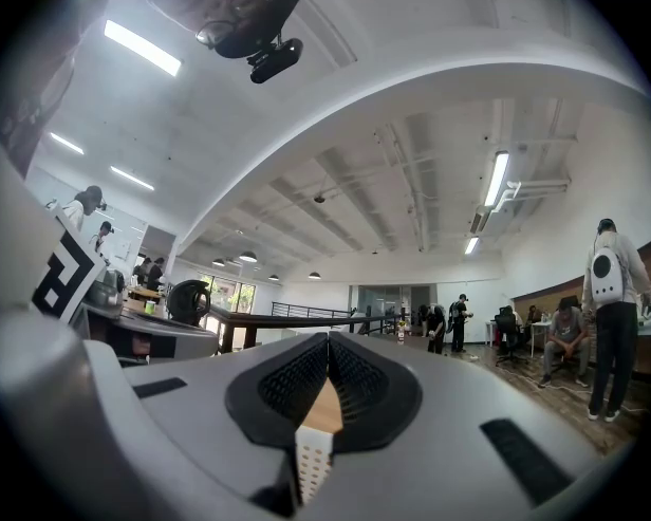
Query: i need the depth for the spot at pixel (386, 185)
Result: approximately 3.07 m
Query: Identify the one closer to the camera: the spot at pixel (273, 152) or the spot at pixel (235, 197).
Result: the spot at pixel (273, 152)
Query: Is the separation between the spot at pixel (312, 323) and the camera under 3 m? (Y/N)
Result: Y
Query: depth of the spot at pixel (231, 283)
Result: approximately 6.74 m
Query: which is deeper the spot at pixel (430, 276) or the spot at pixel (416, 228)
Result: the spot at pixel (430, 276)
